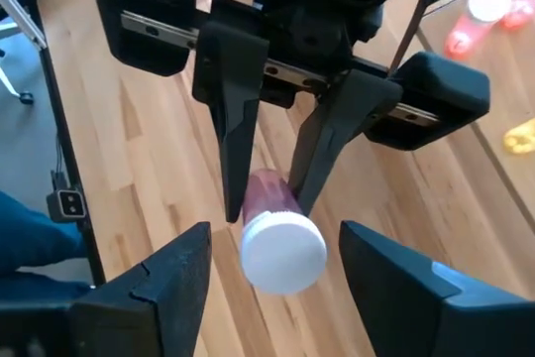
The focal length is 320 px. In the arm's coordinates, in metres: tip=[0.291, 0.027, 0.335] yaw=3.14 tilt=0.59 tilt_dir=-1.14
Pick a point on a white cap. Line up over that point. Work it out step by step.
White cap: pixel (284, 254)
Where the gripper would land: (281, 233)
Gap right in the picture ≈ 0.001 m
Gap up in the picture ≈ -0.006 m
Picture right, in the arm's axes = (cos(yaw), sin(yaw)) = (cos(3.14), sin(3.14)) = (-1.000, 0.002)
Picture up, in the arm's axes = (-sin(yaw), cos(yaw)) = (-0.002, -1.000)
Move = gap right × picture right + gap up × picture up = 0.001 × (-1.000, 0.002) + (-0.006) × (-0.002, -1.000) = (-0.001, 0.006) m
New position = tip + move = (0.291, 0.027) + (-0.001, 0.006) = (0.290, 0.033) m
Length of the move = √((-0.001)² + 0.006²) = 0.006 m
Lined up to begin with (within 0.02 m)? 0.006 < 0.02, so yes
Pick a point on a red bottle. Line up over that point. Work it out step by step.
Red bottle: pixel (467, 36)
Where the gripper would land: (281, 233)
Gap right in the picture ≈ 0.128 m
Gap up in the picture ≈ 0.162 m
Picture right, in the arm's axes = (cos(yaw), sin(yaw)) = (cos(3.14), sin(3.14)) = (-1.000, 0.002)
Picture up, in the arm's axes = (-sin(yaw), cos(yaw)) = (-0.002, -1.000)
Move = gap right × picture right + gap up × picture up = 0.128 × (-1.000, 0.002) + 0.162 × (-0.002, -1.000) = (-0.128, -0.162) m
New position = tip + move = (0.291, 0.027) + (-0.128, -0.162) = (0.163, -0.135) m
Length of the move = √((-0.128)² + (-0.162)²) = 0.206 m
Lined up to begin with (within 0.02 m)? 0.206 ≥ 0.02, so no
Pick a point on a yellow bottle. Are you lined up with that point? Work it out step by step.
Yellow bottle: pixel (526, 134)
Where the gripper would land: (281, 233)
Gap right in the picture ≈ 0.167 m
Gap up in the picture ≈ 0.079 m
Picture right, in the arm's axes = (cos(yaw), sin(yaw)) = (cos(3.14), sin(3.14)) = (-1.000, 0.002)
Picture up, in the arm's axes = (-sin(yaw), cos(yaw)) = (-0.002, -1.000)
Move = gap right × picture right + gap up × picture up = 0.167 × (-1.000, 0.002) + 0.079 × (-0.002, -1.000) = (-0.167, -0.079) m
New position = tip + move = (0.291, 0.027) + (-0.167, -0.079) = (0.124, -0.052) m
Length of the move = √((-0.167)² + (-0.079)²) = 0.185 m
Lined up (within 0.02 m)? 0.185 ≥ 0.02, so no
